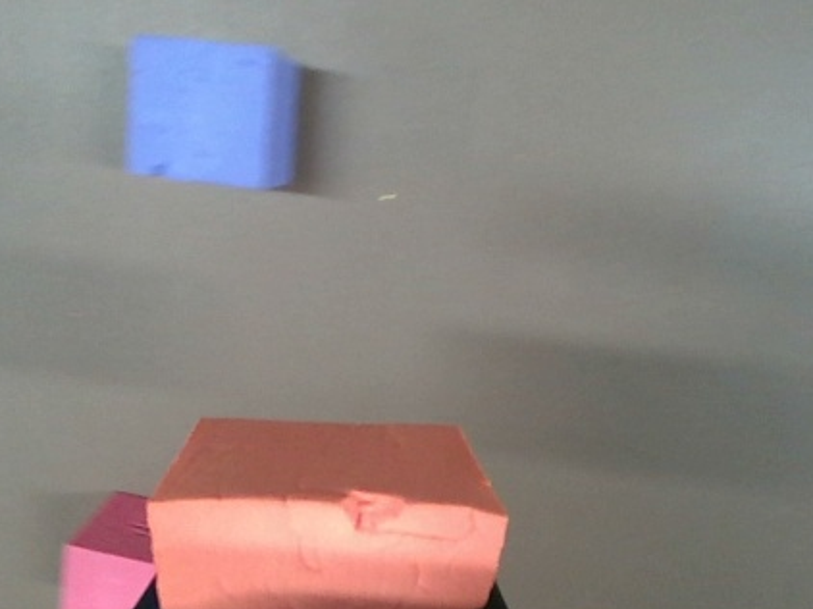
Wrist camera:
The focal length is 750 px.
With focus locked on the orange block at (324, 554), does the purple-blue cube at (212, 106) sit in front of the focus or behind the focus?
Behind the focus
Would a camera move just long enough to touch the orange block at (324, 554) be too short to touch the purple-blue cube at (212, 106)?
Yes
